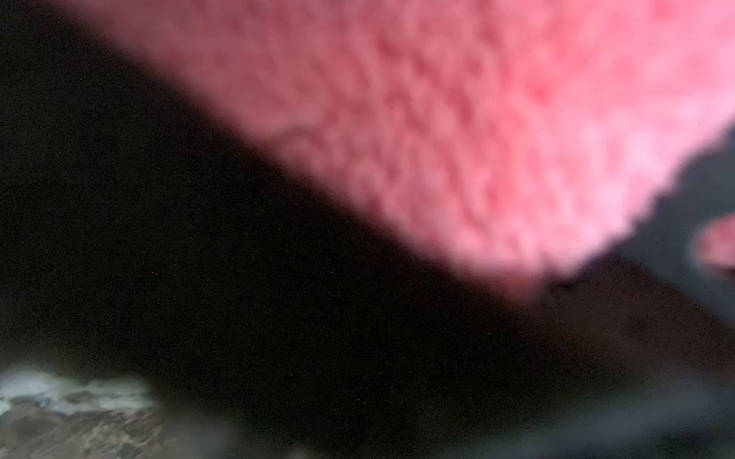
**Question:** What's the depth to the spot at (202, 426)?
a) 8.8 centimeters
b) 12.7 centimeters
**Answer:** b

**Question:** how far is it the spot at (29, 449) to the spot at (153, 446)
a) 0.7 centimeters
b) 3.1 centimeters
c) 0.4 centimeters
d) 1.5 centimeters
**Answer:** b

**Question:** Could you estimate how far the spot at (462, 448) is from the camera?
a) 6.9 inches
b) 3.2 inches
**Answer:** b

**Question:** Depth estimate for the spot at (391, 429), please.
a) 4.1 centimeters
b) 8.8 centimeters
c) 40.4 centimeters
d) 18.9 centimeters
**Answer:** b

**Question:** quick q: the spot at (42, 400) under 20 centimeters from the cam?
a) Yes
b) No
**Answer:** a

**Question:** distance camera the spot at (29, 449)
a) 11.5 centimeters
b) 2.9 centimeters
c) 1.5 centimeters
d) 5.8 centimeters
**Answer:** a

